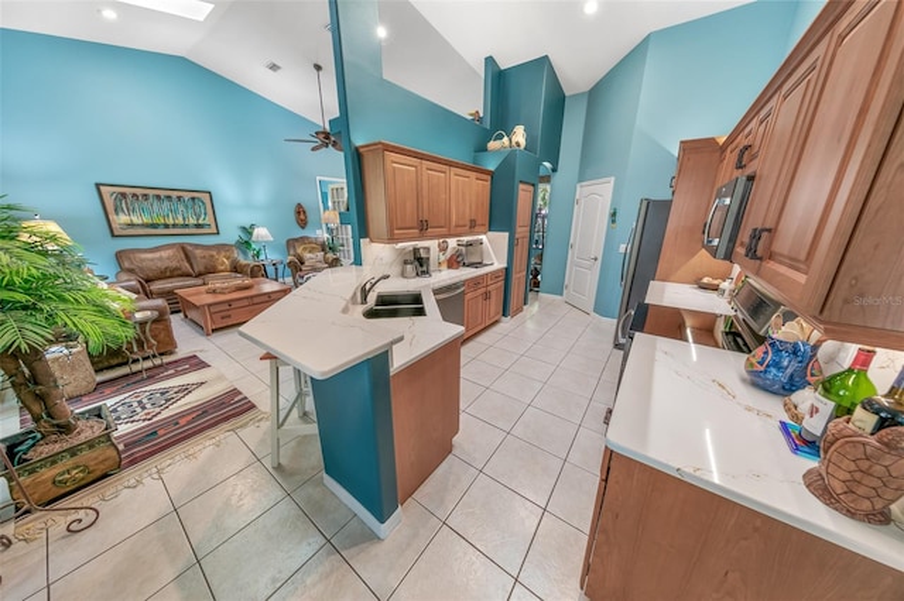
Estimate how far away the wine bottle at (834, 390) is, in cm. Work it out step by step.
Endpoints: (873, 349), (803, 438)
True size ≈ 30.6 cm
Apparent size = √((873 - 803)² + (438 - 349)²) = 113 px
Focal length ≈ 290 px
Distance from the camera = focal length × true size / apparent size = 290 × 30.6 / 113 = 78.5 cm
